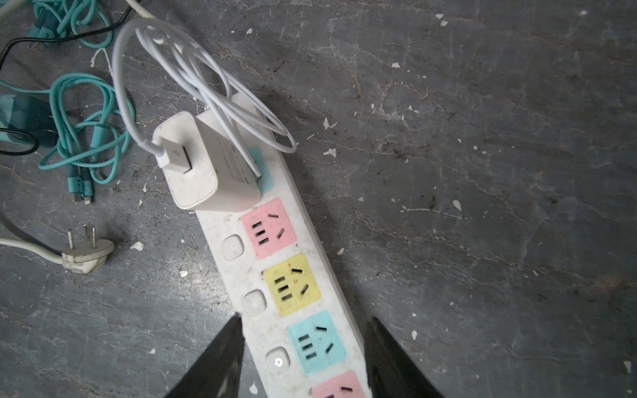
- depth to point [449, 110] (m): 0.186
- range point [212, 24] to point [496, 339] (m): 0.353
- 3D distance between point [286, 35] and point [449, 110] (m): 0.156
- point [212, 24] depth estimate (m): 0.211
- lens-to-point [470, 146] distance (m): 0.183
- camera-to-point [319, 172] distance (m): 0.195
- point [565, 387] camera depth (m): 0.168
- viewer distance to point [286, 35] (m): 0.204
